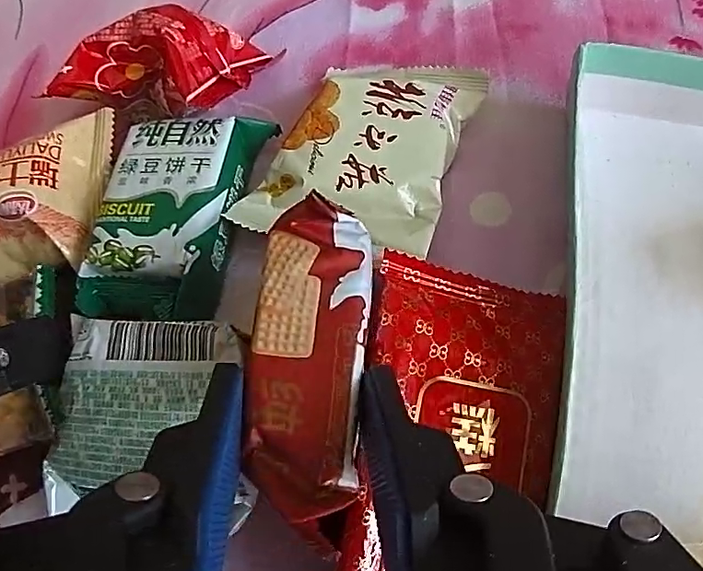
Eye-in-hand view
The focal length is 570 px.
How far does the camera sit from the mint-rimmed white tray @ (655, 246)?
Answer: about 167 millimeters
camera to the point at (173, 494) distance pls
Answer: about 80 millimeters
Which one's further back, the point at (166, 468) or the point at (97, 12)?
Answer: the point at (97, 12)
How far does the point at (289, 462) lie from the point of view of this shot?
Answer: about 113 millimeters
nearer the camera? the point at (313, 320) or the point at (412, 201)
Answer: the point at (313, 320)
